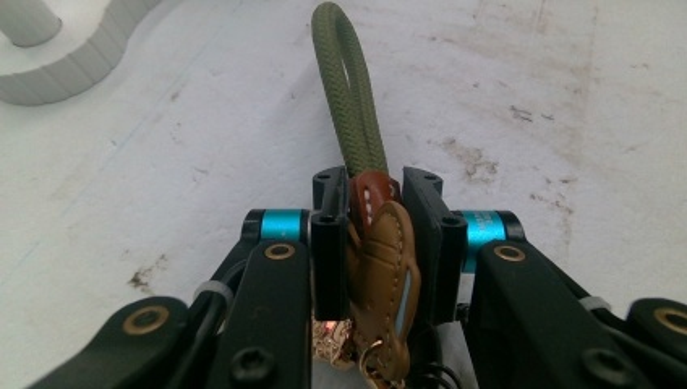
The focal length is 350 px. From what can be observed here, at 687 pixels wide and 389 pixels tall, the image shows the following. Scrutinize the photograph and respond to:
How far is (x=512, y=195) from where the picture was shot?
12.0 cm

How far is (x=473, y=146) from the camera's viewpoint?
0.129 meters

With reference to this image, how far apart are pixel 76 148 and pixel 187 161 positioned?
45 millimetres

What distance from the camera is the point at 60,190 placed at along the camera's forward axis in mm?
126

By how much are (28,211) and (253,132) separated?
0.083m

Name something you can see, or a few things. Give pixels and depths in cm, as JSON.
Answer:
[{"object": "key strap", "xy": [378, 268], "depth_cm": 8.1}]

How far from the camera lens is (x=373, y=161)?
0.337ft

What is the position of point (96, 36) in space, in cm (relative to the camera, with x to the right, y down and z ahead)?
(-10.3, -6.6, 14.5)

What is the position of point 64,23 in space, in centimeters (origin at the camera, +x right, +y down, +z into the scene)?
(-11.9, -7.3, 14.9)

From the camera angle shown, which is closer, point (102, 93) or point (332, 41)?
point (332, 41)

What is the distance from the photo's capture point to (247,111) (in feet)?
0.460

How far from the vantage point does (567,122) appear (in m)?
0.133

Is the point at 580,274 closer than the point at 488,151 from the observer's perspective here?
Yes

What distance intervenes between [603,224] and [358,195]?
84mm

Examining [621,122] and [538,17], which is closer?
[621,122]

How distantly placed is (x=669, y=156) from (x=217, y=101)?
0.171 m

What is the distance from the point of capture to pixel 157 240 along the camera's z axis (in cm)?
11.6

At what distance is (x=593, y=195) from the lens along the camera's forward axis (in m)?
0.119
